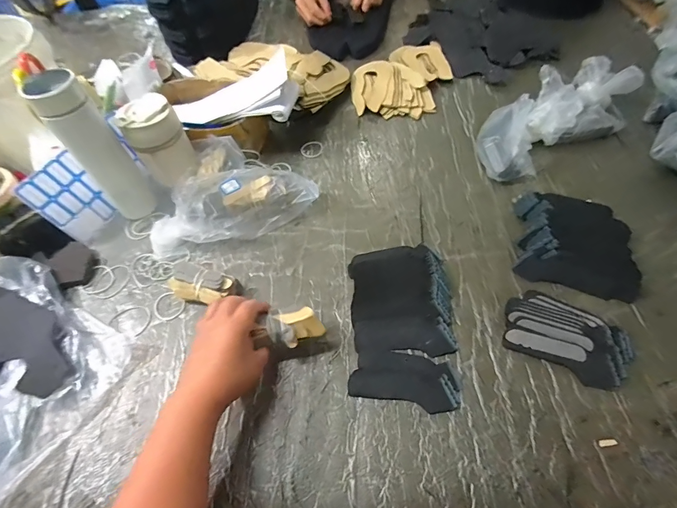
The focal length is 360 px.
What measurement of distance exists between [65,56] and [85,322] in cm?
78.0

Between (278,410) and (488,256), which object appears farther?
(488,256)

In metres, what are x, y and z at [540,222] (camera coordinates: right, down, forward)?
(0.288, -0.044, 0.512)

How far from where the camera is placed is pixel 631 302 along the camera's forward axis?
45.5 centimetres

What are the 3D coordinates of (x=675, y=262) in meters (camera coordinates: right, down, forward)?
(0.450, 0.012, 0.479)

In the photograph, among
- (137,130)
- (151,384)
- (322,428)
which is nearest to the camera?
(322,428)

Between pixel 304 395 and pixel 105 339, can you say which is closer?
pixel 304 395

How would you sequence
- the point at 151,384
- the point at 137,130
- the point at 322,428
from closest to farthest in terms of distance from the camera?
1. the point at 322,428
2. the point at 151,384
3. the point at 137,130

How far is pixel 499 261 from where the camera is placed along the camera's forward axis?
51.3 centimetres

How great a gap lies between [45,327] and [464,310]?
55.3 cm

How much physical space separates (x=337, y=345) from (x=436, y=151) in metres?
0.39

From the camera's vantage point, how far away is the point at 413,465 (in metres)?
0.38

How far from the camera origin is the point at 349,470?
1.264 feet

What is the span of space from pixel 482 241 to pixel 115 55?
3.272 ft

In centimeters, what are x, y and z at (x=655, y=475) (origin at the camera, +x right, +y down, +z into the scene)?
(31.8, 22.1, 35.9)

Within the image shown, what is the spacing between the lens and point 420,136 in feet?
2.18

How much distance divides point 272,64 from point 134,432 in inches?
22.34

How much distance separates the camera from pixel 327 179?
0.63m

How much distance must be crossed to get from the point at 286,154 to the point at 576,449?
595 mm

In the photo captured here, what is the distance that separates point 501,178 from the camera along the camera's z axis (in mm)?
576

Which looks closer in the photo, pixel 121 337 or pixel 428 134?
pixel 121 337

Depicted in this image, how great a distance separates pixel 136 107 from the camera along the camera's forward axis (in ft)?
1.72

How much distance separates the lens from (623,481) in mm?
358
